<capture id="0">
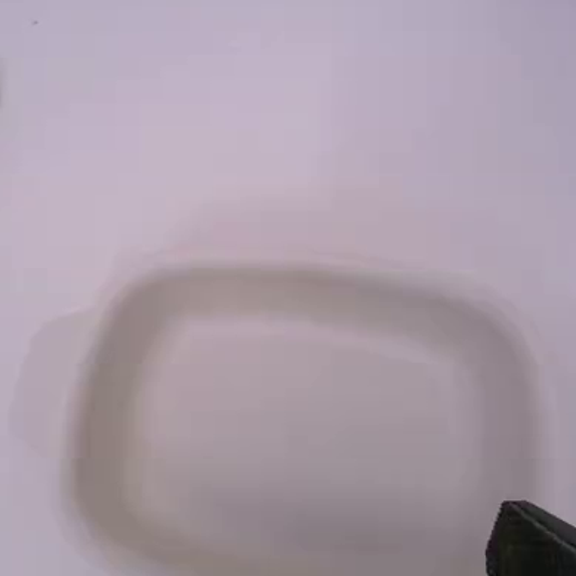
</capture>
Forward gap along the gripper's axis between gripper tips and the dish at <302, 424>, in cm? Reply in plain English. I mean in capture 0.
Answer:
The dish at <302, 424>: 14.8cm.
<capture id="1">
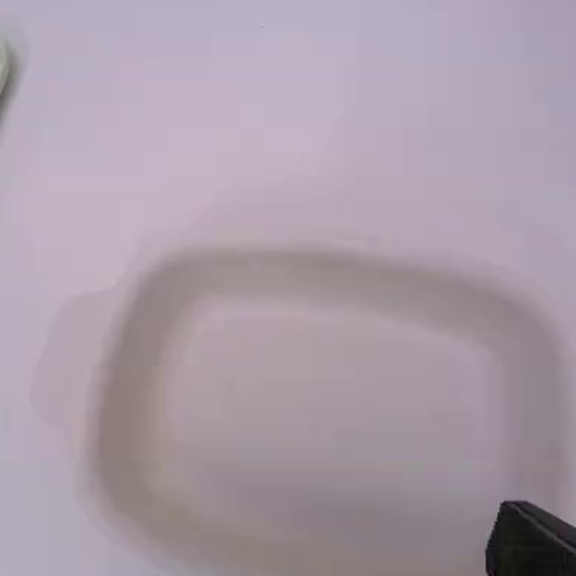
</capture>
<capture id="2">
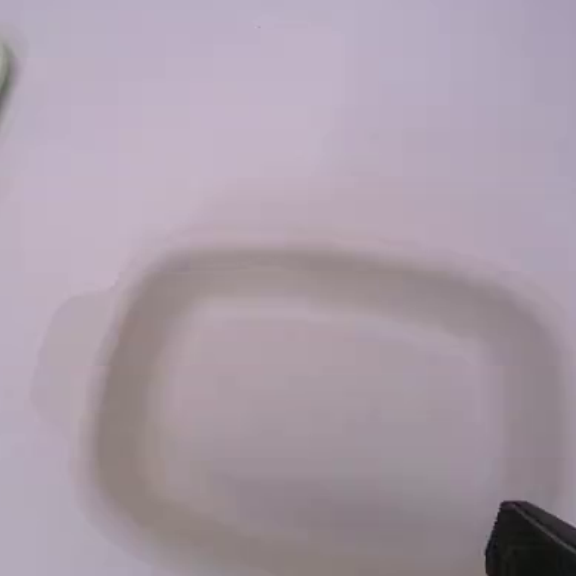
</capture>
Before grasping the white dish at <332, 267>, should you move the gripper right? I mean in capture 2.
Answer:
Yes
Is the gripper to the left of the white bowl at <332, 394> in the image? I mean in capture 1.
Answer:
Yes
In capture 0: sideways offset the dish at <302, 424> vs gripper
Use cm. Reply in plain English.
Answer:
I'd say 3.8cm right.
